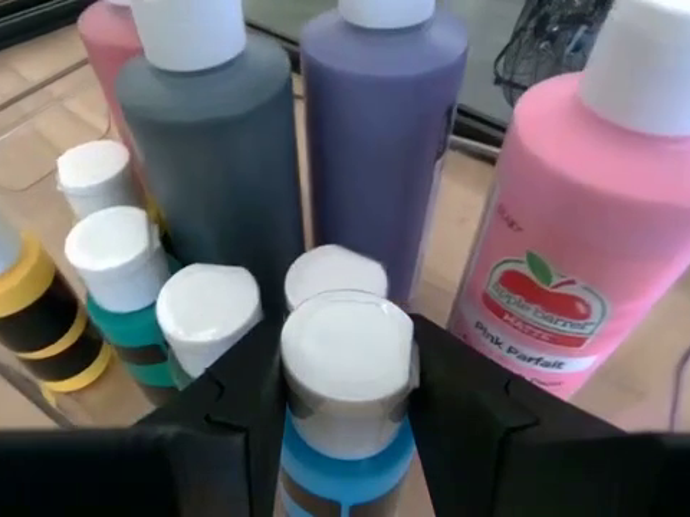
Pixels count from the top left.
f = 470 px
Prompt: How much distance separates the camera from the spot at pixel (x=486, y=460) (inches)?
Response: Somewhere near 2.6 in.

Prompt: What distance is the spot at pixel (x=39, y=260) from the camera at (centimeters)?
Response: 16.1 cm, roughly.

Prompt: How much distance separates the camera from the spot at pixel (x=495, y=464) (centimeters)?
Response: 6.5 cm, roughly.

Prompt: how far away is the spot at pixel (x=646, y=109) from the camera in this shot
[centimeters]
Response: Around 9.2 cm.

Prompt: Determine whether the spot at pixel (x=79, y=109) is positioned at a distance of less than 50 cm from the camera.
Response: yes

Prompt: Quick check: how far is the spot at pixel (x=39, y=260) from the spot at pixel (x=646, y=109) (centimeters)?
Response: I get 18.4 cm.

